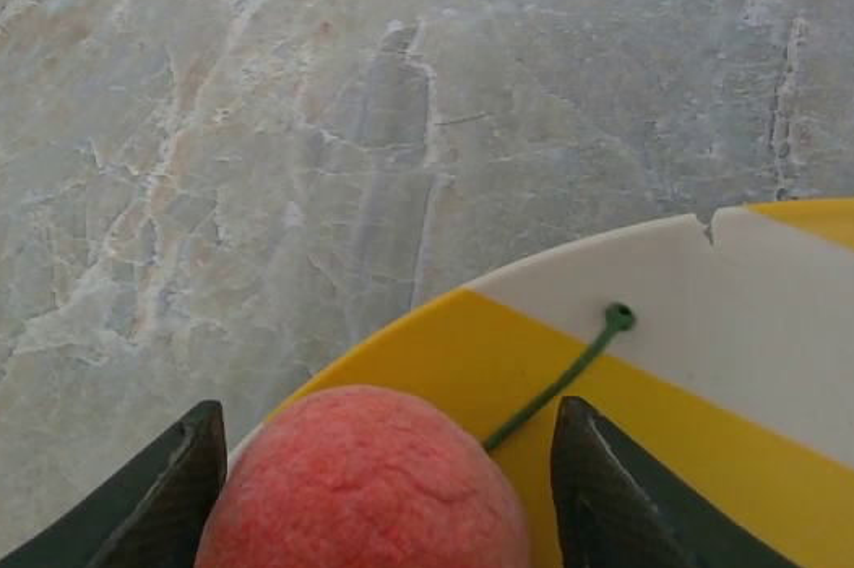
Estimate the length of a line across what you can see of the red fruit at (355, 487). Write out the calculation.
Physical span: about 3.6 cm
Edges: (224, 487), (512, 487)
Span in the image = 512 - 224 = 288 px
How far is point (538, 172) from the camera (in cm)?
12.2
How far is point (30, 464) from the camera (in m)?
0.13
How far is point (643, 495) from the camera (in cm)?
6.5
